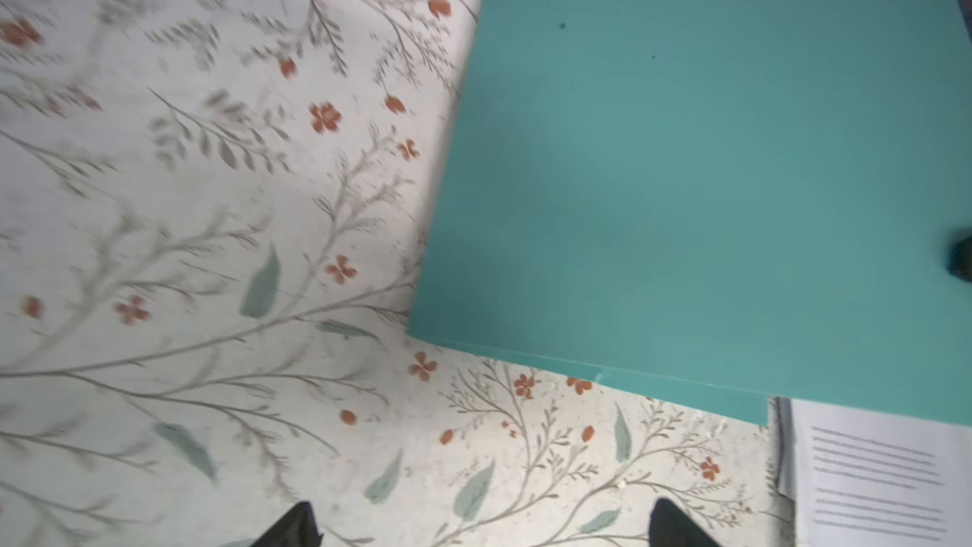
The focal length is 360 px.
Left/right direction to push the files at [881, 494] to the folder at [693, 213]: left.
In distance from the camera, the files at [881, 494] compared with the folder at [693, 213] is farther.
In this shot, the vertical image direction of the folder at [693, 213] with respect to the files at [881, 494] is up.
